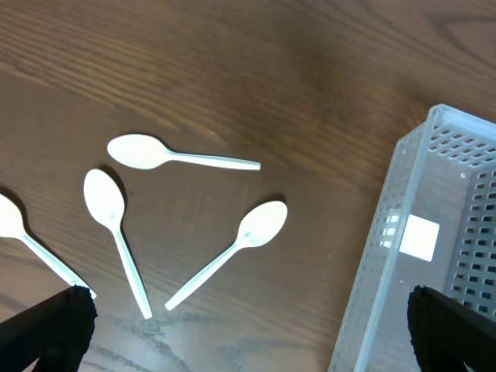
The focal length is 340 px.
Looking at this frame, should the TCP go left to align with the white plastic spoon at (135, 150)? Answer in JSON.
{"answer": true}
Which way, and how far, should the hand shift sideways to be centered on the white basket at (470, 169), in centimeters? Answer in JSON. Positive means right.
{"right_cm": 26.5}
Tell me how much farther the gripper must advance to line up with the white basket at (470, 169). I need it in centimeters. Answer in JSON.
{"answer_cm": 29.3}
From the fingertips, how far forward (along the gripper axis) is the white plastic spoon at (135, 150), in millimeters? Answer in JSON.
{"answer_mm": 280}
